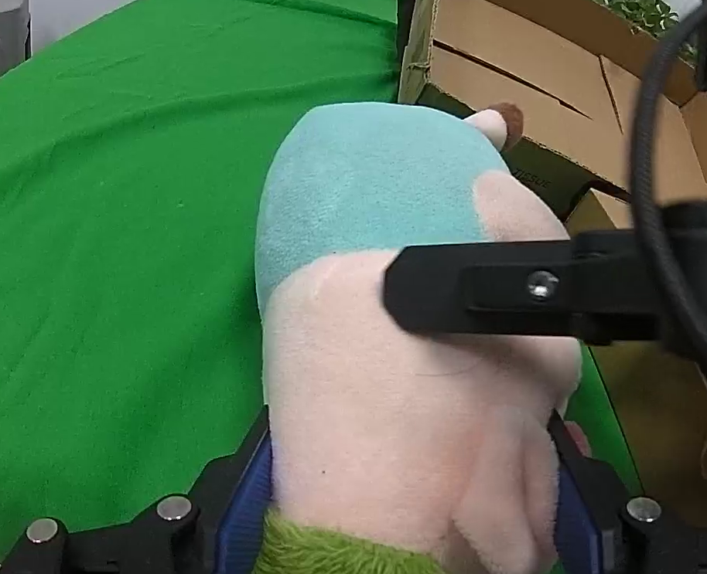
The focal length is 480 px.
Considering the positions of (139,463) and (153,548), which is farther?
(139,463)

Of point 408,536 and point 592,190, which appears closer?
point 408,536

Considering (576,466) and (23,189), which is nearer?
(576,466)

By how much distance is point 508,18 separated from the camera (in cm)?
45.8

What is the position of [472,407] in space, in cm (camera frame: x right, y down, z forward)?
(2.5, 2.5, 9.5)

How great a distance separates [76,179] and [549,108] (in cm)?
39.6

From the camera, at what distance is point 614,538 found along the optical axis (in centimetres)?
6.4

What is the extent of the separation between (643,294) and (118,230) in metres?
0.222

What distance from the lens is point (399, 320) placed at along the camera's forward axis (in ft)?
0.321

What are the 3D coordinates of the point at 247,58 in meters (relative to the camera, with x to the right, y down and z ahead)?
(-0.094, -0.193, 0.364)

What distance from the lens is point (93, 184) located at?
22.4 centimetres

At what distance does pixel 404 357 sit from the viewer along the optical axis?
0.319 feet

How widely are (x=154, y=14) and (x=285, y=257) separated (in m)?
0.424

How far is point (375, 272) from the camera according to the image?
0.105m

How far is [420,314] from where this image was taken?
9.4 cm

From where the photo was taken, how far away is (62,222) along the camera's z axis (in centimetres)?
20.6

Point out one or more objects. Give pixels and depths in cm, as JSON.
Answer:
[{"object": "plush pig", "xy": [404, 340], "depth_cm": 9.8}, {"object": "table", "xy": [41, 216], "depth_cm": 20.4}]

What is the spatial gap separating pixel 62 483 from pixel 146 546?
0.105 meters
